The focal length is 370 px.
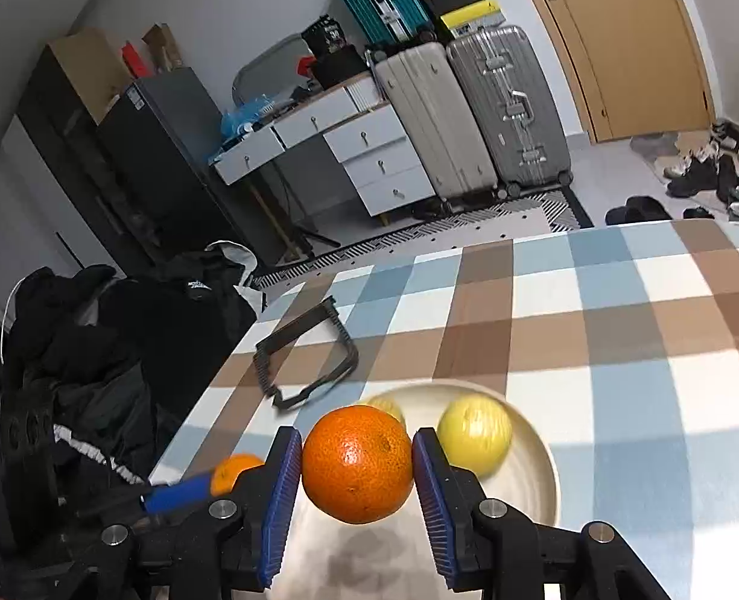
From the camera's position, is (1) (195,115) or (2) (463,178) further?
(1) (195,115)

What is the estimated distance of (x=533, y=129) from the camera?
4.422ft

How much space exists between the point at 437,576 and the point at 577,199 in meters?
1.542

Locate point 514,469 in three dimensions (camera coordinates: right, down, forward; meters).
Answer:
(0.091, 0.102, 0.200)

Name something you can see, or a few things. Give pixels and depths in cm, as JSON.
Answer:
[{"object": "green-yellow fruit", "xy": [476, 431], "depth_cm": 19.3}]

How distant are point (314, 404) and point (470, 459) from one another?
0.648 ft

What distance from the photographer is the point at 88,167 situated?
6.620 feet

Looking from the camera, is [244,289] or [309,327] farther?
[244,289]

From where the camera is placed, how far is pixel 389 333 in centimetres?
38.8

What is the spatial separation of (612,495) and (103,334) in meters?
0.835

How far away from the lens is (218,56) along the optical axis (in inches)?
72.60

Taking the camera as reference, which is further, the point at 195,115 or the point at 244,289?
the point at 195,115

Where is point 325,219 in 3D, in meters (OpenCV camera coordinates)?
(-0.288, -0.542, 2.422)

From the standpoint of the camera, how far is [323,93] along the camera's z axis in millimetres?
1518

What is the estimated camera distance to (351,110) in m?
1.539

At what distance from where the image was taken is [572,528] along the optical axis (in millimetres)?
157

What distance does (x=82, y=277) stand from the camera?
2.316 ft

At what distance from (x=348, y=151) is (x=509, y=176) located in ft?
2.434
